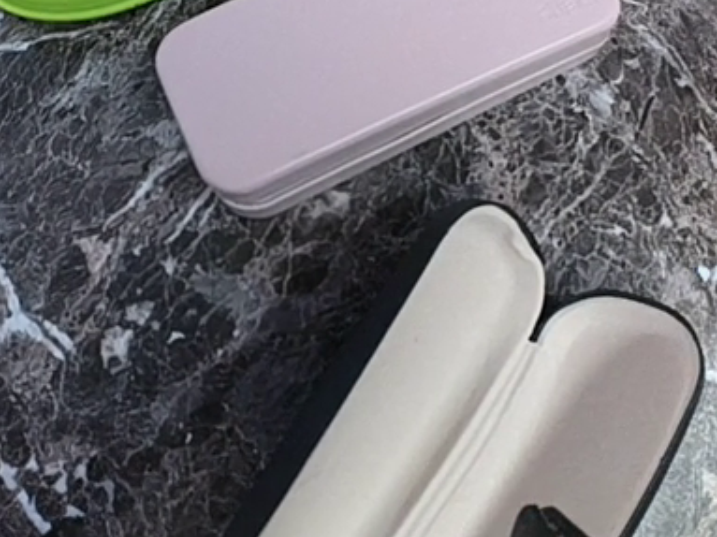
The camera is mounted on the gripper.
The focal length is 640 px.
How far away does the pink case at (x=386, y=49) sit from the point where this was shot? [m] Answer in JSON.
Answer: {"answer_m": 0.202}
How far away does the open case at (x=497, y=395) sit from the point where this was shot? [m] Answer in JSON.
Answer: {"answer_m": 0.202}
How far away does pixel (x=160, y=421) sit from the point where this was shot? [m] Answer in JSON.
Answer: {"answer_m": 0.210}
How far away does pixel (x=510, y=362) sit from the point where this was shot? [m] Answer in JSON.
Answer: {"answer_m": 0.203}
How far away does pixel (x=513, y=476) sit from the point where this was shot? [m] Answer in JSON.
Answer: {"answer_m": 0.202}
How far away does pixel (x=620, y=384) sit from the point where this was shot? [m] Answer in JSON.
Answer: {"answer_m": 0.182}
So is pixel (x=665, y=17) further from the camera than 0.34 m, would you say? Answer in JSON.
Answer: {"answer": false}
